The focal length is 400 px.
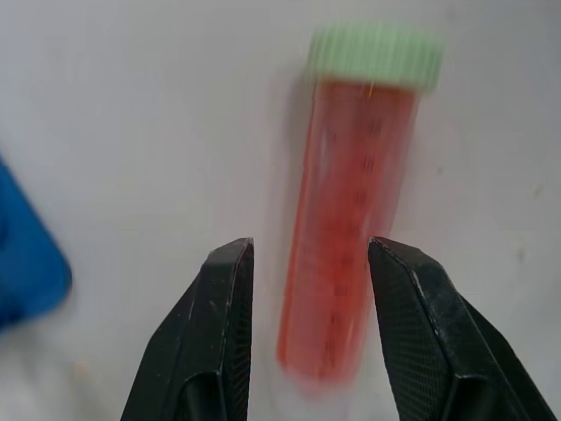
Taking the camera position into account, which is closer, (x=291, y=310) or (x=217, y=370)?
(x=217, y=370)

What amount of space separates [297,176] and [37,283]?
9.7 centimetres

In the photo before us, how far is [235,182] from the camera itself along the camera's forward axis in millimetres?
132

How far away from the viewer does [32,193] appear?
0.436 feet

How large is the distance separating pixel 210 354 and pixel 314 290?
2.87 inches

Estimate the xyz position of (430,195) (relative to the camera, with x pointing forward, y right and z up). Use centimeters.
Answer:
(12.9, 4.7, 0.5)

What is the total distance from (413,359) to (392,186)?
63mm

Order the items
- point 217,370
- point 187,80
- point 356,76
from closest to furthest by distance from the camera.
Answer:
point 217,370 < point 356,76 < point 187,80

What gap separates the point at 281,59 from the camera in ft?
0.399

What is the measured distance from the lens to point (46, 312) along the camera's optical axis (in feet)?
0.462

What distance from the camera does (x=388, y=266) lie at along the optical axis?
3.54 inches

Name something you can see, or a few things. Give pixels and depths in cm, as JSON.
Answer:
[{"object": "red tube", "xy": [347, 245], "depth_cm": 13.0}]

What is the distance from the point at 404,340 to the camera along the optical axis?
7.8cm

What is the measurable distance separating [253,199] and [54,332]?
9.1cm

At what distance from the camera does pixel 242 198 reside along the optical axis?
0.437 feet

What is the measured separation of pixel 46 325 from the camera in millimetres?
146

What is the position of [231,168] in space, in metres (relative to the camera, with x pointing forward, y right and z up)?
(0.131, -0.016, 0.014)

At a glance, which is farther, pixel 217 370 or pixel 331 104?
pixel 331 104
